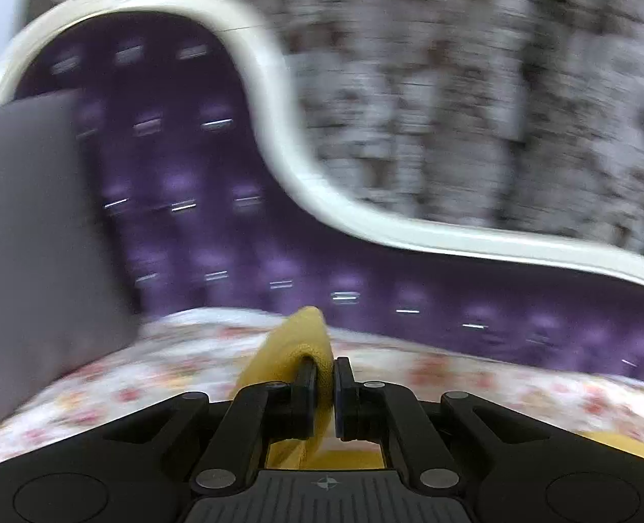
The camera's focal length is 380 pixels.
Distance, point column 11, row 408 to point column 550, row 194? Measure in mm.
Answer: Approximately 682 mm
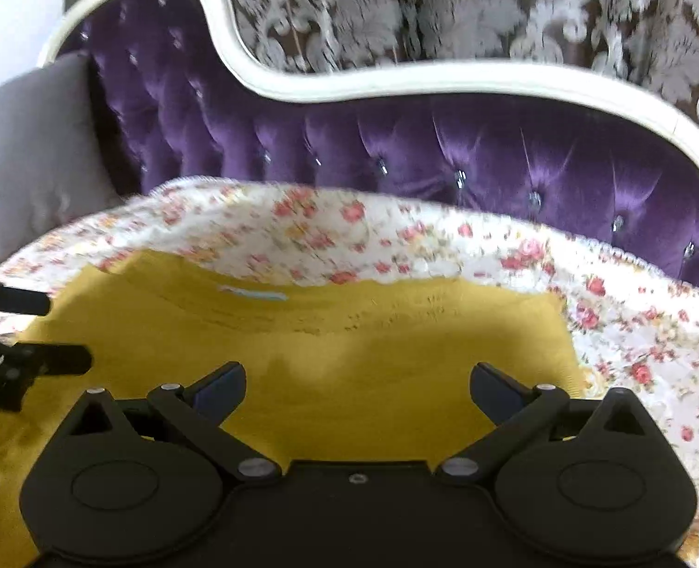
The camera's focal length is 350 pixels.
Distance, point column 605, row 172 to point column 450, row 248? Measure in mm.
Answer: Approximately 180 mm
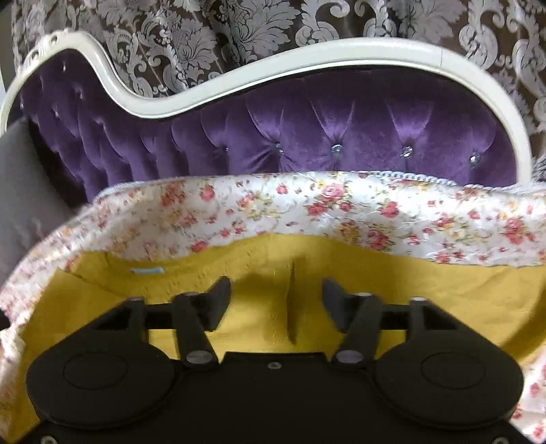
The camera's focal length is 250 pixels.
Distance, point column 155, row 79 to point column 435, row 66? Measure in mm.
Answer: Approximately 495 mm
